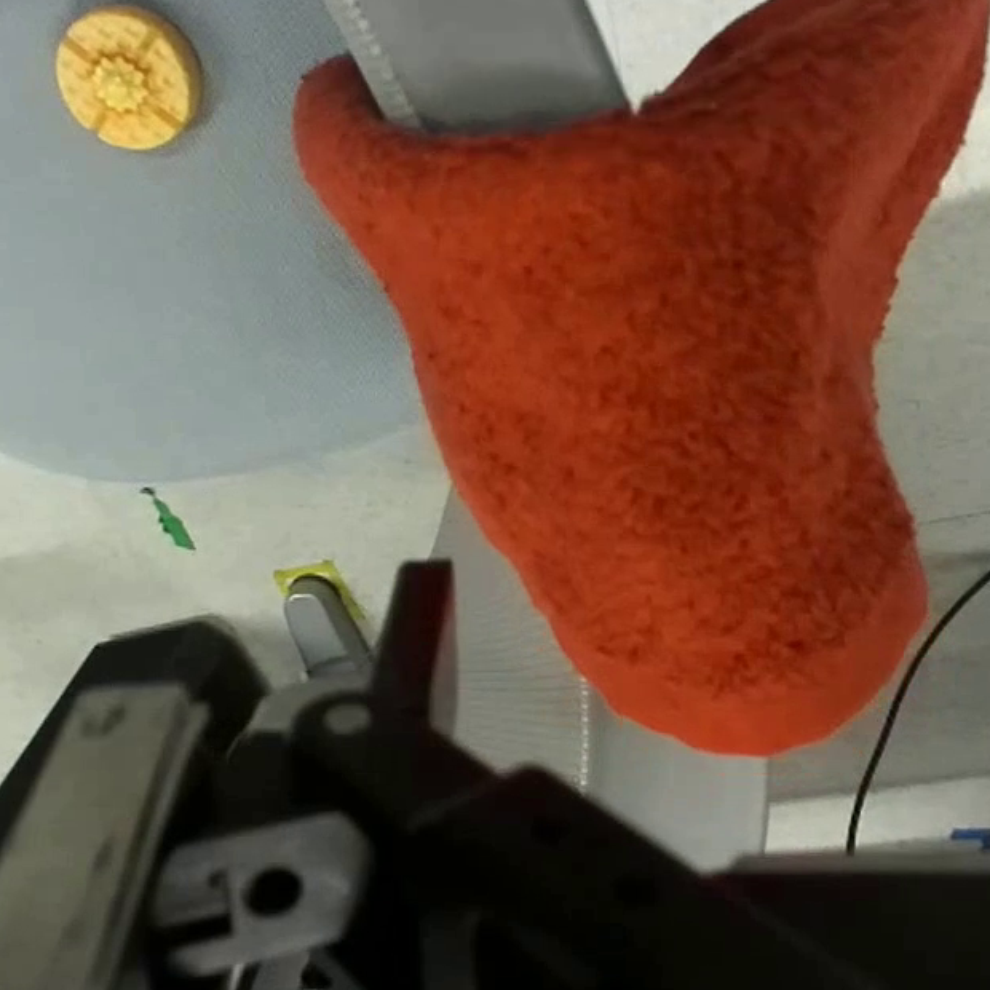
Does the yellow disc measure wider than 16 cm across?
Nope.

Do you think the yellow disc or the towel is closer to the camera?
The towel.

